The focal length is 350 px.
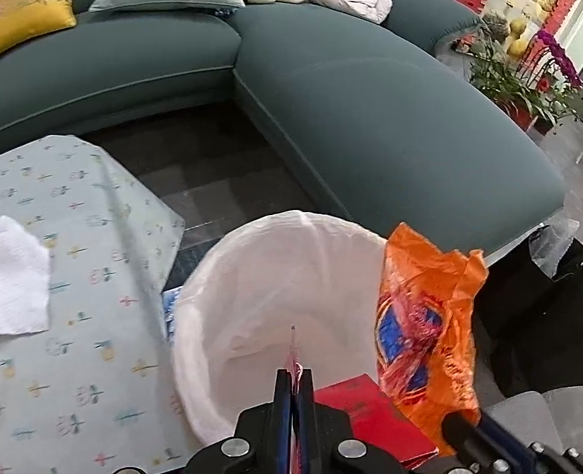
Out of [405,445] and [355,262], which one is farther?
[355,262]

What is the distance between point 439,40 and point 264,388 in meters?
1.39

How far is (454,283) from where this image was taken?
20.7cm

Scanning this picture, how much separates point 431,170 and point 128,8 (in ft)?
2.94

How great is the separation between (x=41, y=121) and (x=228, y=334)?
70.8 cm

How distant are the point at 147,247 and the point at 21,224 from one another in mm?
211

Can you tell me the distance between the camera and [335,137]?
0.63 m

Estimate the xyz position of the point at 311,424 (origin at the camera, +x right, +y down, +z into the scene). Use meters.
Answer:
(0.005, 0.050, 0.085)

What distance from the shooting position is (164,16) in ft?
2.61

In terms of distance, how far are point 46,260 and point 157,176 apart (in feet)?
2.48

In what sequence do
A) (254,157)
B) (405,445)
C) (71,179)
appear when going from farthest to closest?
(254,157)
(71,179)
(405,445)

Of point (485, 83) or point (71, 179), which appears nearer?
point (71, 179)

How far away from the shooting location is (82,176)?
354 mm

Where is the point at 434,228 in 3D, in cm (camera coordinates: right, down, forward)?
(23.1, -1.9, 53.6)

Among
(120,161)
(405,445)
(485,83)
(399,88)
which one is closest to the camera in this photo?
(405,445)

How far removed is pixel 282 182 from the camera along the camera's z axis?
1071 millimetres

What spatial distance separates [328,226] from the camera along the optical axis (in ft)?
1.14

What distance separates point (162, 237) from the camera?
53.4 cm

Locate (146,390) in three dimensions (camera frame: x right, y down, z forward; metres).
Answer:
(-0.112, 0.113, 0.232)

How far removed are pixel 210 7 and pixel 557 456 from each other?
111.6 cm

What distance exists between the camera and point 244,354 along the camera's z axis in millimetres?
427

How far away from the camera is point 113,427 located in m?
0.21
